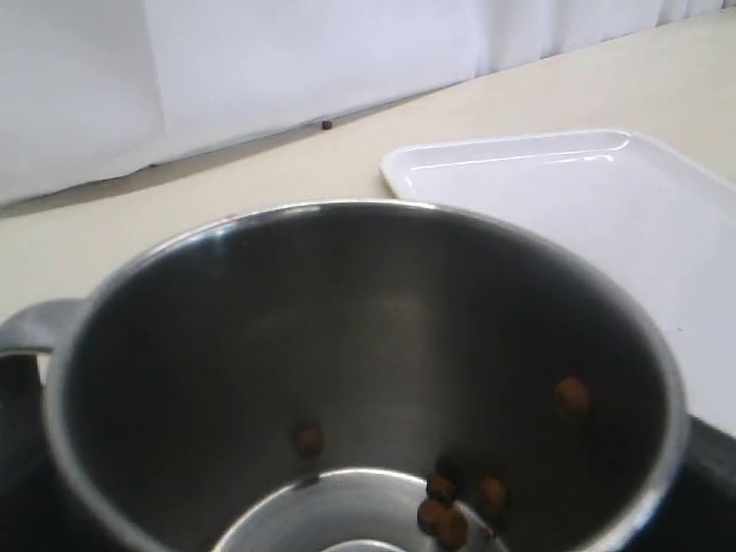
Between the spot at pixel column 633, row 69 and the spot at pixel column 324, row 142, the object deeper in the scene is the spot at pixel column 633, row 69.
Of the spot at pixel column 278, row 367 and the spot at pixel column 202, row 16, the one sitting further away is the spot at pixel column 202, row 16.
Of the spot at pixel column 176, row 76 and the spot at pixel column 688, row 384, the lower depth value goes to the spot at pixel column 688, row 384.
The z-distance from the camera to the spot at pixel column 598, row 135 is 15.3 inches.
